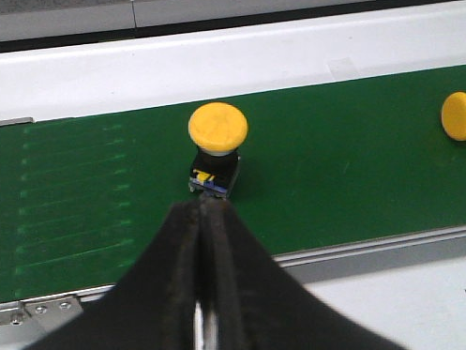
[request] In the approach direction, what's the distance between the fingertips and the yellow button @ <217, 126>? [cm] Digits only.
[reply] 18.3
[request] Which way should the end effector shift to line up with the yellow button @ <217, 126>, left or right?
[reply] right
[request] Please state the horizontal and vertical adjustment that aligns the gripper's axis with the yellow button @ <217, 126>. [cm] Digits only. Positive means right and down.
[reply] 1.7, 3.2
